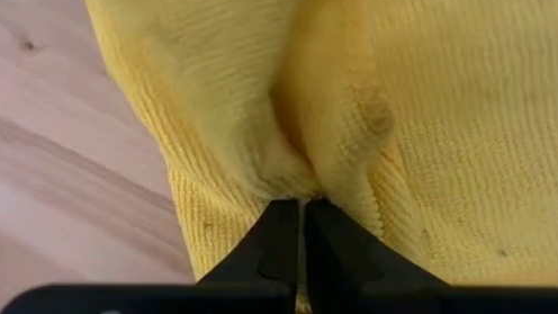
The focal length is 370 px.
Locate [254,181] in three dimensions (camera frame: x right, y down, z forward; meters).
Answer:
(-0.006, 0.006, 0.098)

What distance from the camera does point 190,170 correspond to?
4.15 inches

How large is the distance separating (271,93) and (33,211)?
0.11m

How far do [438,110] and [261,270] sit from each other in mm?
65

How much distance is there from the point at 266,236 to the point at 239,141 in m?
0.03

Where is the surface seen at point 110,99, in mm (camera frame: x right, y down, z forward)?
(-57, -19, 122)

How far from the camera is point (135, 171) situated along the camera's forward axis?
0.13 metres

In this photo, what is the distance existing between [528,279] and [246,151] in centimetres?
8.5

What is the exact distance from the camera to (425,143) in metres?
0.10

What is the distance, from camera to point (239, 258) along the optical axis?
2.54 inches

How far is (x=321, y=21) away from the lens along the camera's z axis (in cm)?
9.8

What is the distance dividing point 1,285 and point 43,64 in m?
0.10

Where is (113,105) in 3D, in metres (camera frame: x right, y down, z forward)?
(-0.057, -0.018, 0.123)

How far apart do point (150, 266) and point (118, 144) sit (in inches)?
1.78

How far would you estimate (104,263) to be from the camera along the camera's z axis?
0.452ft

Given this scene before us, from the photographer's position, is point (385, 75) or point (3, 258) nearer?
point (385, 75)

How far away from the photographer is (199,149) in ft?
0.34

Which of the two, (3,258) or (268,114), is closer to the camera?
(268,114)

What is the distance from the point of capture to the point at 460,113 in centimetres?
9.6

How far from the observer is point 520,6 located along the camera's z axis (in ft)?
0.29

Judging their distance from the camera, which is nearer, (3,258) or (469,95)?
(469,95)
